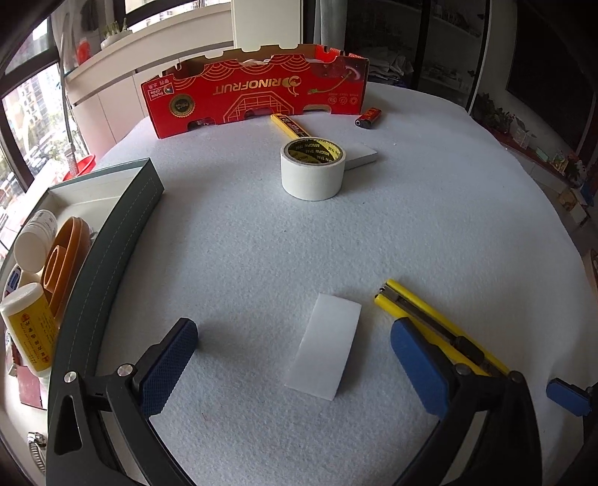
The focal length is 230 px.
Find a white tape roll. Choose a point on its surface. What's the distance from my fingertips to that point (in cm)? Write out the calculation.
Where the fingertips would meet: pixel (292, 315), depth ≈ 13.1 cm
White tape roll: pixel (312, 168), depth ≈ 14.2 cm
Ahead = object depth − fingertip depth = 14.2 − 13.1 = 1.1 cm
Right of the fingertips ≈ 1.3 cm
Down from the fingertips ≈ -9.1 cm
Straight-line distance = √(ahead² + right² + down²) = √(1.1² + 1.3² + (-9.1)²) = 9.3 cm
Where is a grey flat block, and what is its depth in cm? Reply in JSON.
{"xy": [360, 153], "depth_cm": 18.8}
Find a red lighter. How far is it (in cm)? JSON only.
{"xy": [368, 118], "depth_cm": 24.4}
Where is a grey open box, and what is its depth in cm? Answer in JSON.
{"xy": [112, 239], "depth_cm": 11.5}
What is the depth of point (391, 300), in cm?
11.4
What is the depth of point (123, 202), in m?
0.123
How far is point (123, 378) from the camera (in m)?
0.056
